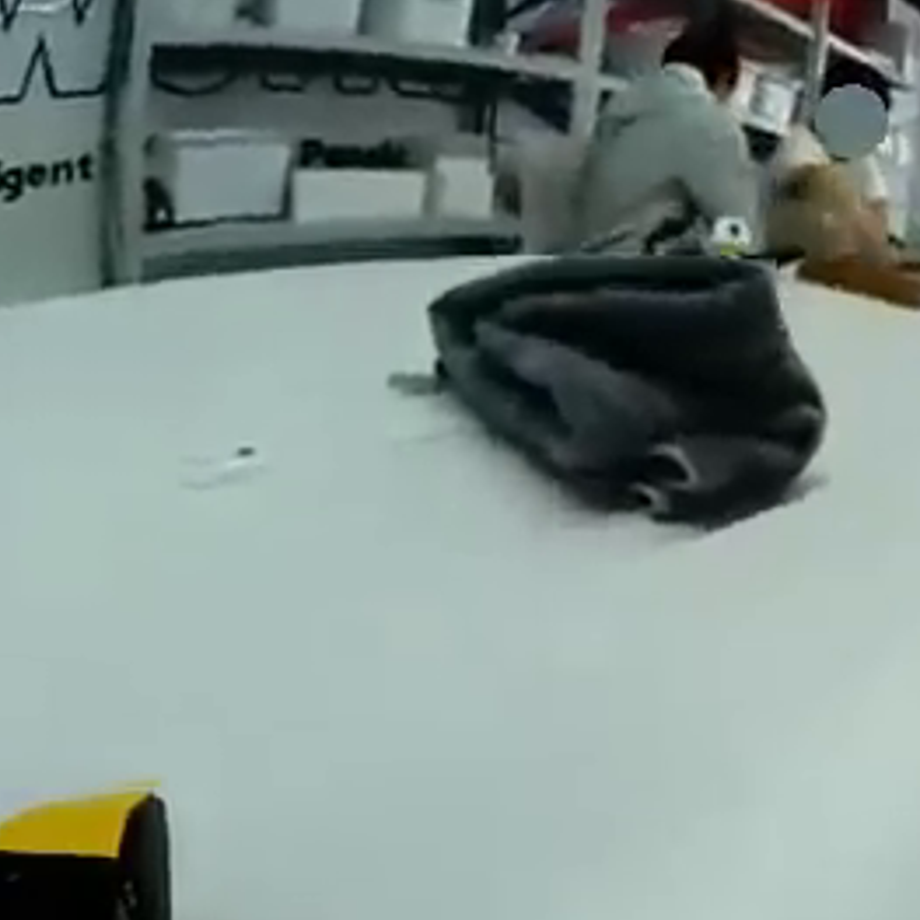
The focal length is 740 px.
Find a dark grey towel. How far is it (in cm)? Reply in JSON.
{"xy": [648, 383], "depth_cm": 32.2}
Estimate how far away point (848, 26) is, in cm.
405.7
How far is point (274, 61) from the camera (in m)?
2.144
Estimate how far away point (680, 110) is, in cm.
151.8
